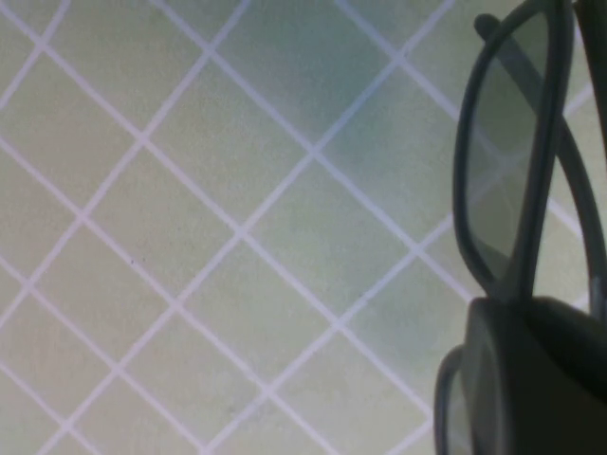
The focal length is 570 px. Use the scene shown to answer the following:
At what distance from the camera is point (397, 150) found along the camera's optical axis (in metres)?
0.188

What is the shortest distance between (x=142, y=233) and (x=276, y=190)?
5.5 centimetres

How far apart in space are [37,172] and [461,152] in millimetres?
154

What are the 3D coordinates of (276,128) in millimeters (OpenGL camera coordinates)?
(-6, 36, -195)

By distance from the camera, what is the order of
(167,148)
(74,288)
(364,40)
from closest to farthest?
(364,40) → (167,148) → (74,288)

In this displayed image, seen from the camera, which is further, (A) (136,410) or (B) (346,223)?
(A) (136,410)

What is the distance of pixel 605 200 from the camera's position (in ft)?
0.585

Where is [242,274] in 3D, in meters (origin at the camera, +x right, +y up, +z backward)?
(-0.020, -0.015, -0.210)

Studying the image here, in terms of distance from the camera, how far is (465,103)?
180 millimetres

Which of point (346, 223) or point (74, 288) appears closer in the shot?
point (346, 223)

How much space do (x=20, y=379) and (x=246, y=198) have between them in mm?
129

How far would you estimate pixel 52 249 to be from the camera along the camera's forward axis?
0.734ft

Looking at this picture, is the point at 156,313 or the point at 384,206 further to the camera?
the point at 156,313

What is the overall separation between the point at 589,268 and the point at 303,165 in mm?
98

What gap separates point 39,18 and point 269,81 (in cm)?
8.6

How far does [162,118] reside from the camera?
20.2cm

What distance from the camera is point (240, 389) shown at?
0.724 ft

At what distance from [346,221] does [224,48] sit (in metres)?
0.071

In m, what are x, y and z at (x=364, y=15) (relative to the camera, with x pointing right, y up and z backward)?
(0.022, 0.069, -0.181)

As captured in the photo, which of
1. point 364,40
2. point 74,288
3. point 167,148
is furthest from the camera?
point 74,288

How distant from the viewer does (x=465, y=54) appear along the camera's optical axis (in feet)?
0.583

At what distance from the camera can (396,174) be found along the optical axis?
190 mm

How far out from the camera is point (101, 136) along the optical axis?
20.9 centimetres
